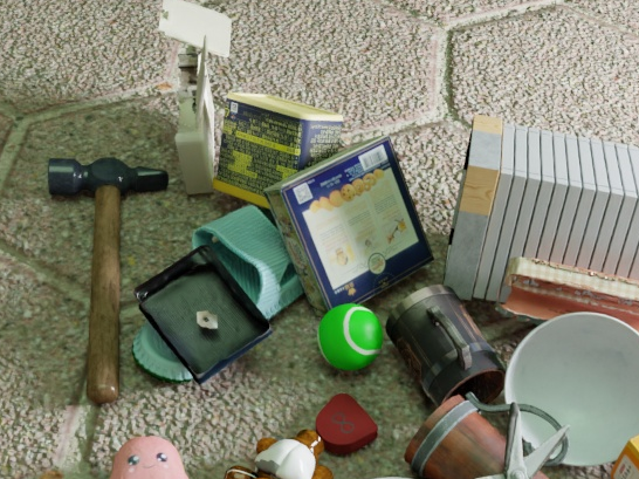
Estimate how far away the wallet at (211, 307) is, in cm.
102.5
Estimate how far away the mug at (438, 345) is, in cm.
102.8
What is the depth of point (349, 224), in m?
1.083
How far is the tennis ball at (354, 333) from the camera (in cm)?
105.4
